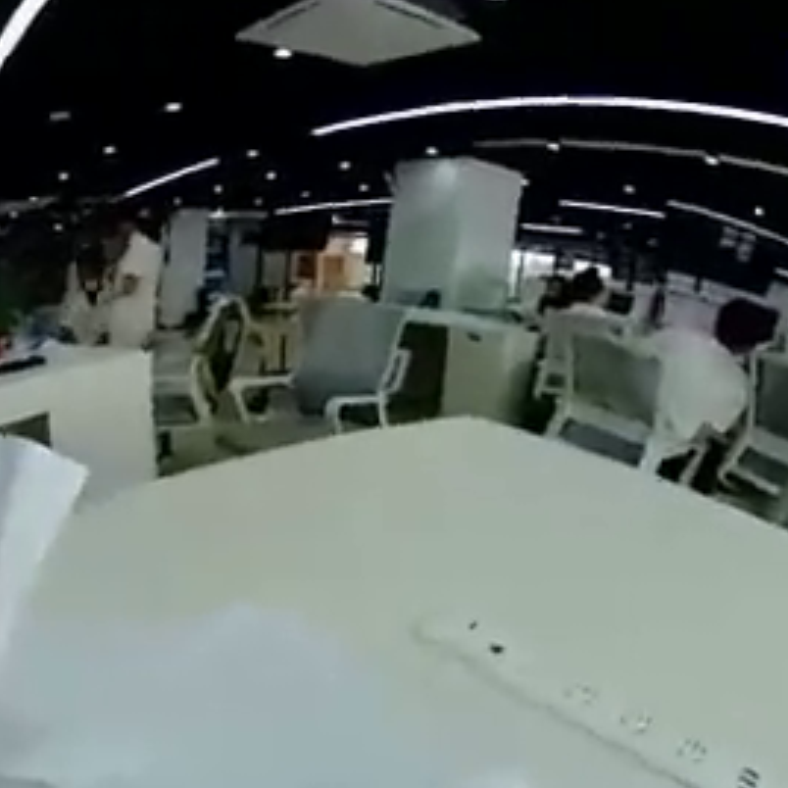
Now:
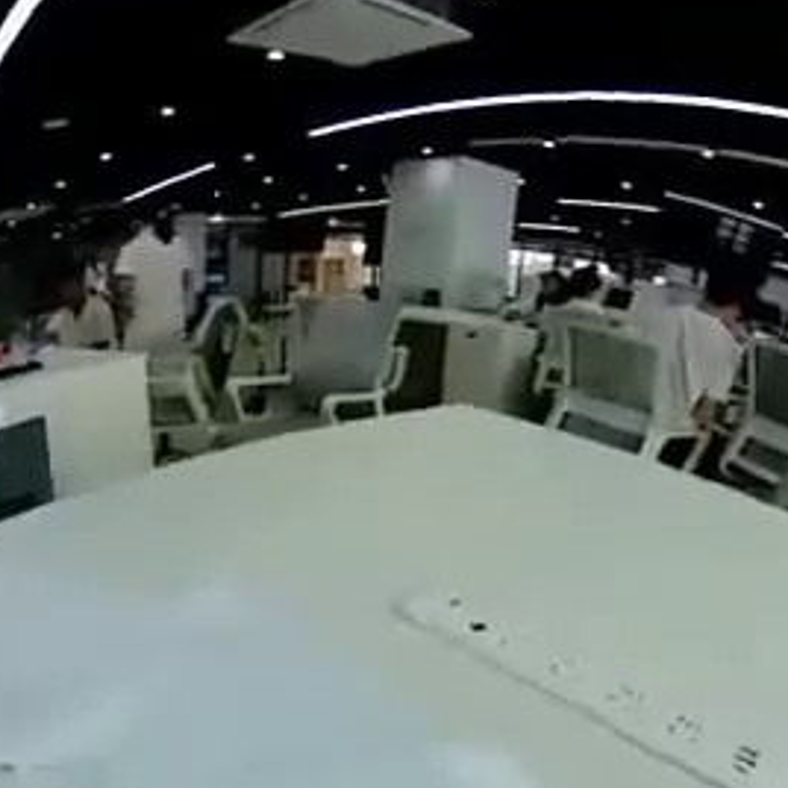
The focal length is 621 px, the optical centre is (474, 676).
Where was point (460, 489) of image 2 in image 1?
[470, 507]
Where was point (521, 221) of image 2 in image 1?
[524, 222]
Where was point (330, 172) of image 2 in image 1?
[333, 169]
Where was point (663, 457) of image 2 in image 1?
[662, 470]
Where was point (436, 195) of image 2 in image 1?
[440, 196]
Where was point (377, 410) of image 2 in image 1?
[380, 413]
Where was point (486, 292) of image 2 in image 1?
[487, 293]
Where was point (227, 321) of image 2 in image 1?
[231, 320]
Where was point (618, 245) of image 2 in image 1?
[621, 248]
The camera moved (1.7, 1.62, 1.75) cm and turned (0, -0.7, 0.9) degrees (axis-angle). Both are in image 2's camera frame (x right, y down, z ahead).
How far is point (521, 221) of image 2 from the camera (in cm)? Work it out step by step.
Match in image 1: (524, 222)
Lens distortion: too large to triangulate
Depth ≈ 545.3 cm
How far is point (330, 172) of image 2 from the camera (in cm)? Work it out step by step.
Match in image 1: (333, 169)
Lens distortion: too large to triangulate
Depth ≈ 459.3 cm
